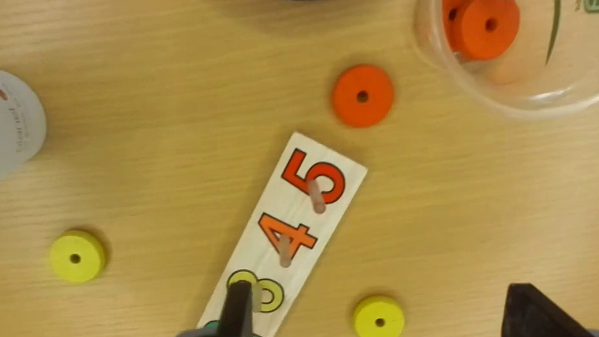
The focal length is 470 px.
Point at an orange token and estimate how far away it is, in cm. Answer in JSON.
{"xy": [363, 112], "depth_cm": 29.1}
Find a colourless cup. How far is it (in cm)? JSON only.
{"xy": [591, 58], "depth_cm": 28.8}
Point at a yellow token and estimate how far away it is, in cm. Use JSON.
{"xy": [379, 320], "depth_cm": 34.4}
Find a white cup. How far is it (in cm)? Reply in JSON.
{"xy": [0, 136], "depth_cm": 24.2}
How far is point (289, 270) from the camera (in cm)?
32.5
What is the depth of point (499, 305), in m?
0.35
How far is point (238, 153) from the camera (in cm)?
30.9
